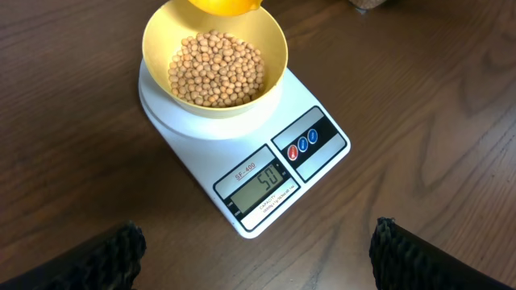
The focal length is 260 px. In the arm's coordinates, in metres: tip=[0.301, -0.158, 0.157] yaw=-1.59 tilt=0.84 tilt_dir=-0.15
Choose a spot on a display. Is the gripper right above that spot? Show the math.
Display: pixel (268, 180)
Where the gripper would land: (234, 244)
Offset right in the picture ~ 0.029 m
Offset up in the picture ~ 0.059 m
Picture right, in the arm's axes = (cos(yaw), sin(yaw)) = (cos(-1.59), sin(-1.59)) = (-0.019, -1.000)
Picture up, in the arm's axes = (-sin(yaw), cos(yaw)) = (1.000, -0.019)
Move = offset right * picture right + offset up * picture up = 0.029 * (-0.019, -1.000) + 0.059 * (1.000, -0.019) = (0.058, -0.030) m
Target = tip + move = (0.301, -0.158) + (0.058, -0.030) = (0.359, -0.188) m
Distance to move = sqrt(0.058**2 + (-0.030)**2) = 0.065 m
Lined up (within 0.02 m)? 0.065 >= 0.02, so no
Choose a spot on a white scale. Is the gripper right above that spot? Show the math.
White scale: pixel (256, 155)
Where the gripper would land: (234, 244)
Offset right in the picture ~ 0.017 m
Offset up in the picture ~ 0.081 m
Picture right, in the arm's axes = (cos(yaw), sin(yaw)) = (cos(-1.59), sin(-1.59)) = (-0.019, -1.000)
Picture up, in the arm's axes = (-sin(yaw), cos(yaw)) = (1.000, -0.019)
Move = offset right * picture right + offset up * picture up = 0.017 * (-0.019, -1.000) + 0.081 * (1.000, -0.019) = (0.081, -0.019) m
Target = tip + move = (0.301, -0.158) + (0.081, -0.019) = (0.382, -0.177) m
Distance to move = sqrt(0.081**2 + (-0.019)**2) = 0.083 m
Lined up (within 0.02 m)? 0.083 >= 0.02, so no
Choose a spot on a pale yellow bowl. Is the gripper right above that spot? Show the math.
Pale yellow bowl: pixel (178, 20)
Where the gripper would land: (234, 244)
Offset right in the picture ~ -0.064 m
Offset up in the picture ~ 0.190 m
Picture right, in the arm's axes = (cos(yaw), sin(yaw)) = (cos(-1.59), sin(-1.59)) = (-0.019, -1.000)
Picture up, in the arm's axes = (-sin(yaw), cos(yaw)) = (1.000, -0.019)
Move = offset right * picture right + offset up * picture up = -0.064 * (-0.019, -1.000) + 0.190 * (1.000, -0.019) = (0.191, 0.060) m
Target = tip + move = (0.301, -0.158) + (0.191, 0.060) = (0.492, -0.098) m
Distance to move = sqrt(0.191**2 + 0.060**2) = 0.200 m
Lined up (within 0.02 m)? 0.200 >= 0.02, so no
